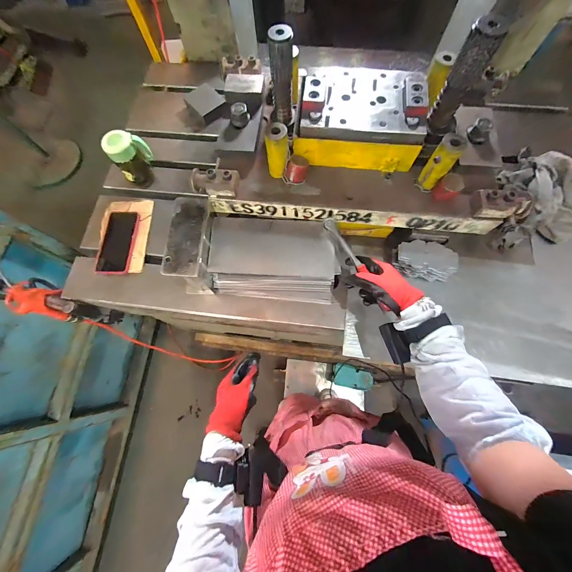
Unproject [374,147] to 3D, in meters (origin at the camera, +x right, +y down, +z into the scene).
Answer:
(0.164, -0.258, 0.485)

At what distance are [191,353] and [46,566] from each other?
0.913m

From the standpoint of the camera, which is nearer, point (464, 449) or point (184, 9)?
point (464, 449)

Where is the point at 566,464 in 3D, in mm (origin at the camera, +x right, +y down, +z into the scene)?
(901, 573, 836)

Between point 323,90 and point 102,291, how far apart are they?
65.0 cm

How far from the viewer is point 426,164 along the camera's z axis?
494mm

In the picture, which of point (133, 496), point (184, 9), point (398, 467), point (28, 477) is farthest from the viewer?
point (133, 496)

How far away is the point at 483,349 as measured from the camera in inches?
21.57

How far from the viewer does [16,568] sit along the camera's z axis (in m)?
0.826

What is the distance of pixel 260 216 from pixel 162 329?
1.259 metres

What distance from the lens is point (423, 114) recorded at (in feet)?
1.500

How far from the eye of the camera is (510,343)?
54.9 centimetres

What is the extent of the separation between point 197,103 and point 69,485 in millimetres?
1507

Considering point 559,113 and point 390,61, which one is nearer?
point 559,113

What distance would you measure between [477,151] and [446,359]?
0.429m

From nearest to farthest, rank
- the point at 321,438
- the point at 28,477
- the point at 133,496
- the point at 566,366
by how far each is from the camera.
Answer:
the point at 321,438
the point at 566,366
the point at 28,477
the point at 133,496

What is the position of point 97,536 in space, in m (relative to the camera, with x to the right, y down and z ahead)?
(-0.858, 1.142, 1.188)

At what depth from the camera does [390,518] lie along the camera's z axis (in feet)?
0.643

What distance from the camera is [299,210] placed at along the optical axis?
1.741 ft

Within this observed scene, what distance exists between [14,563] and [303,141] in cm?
148.2

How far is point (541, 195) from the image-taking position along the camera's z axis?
0.605 metres

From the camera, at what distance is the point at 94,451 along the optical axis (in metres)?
1.172

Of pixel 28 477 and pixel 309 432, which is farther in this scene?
pixel 28 477
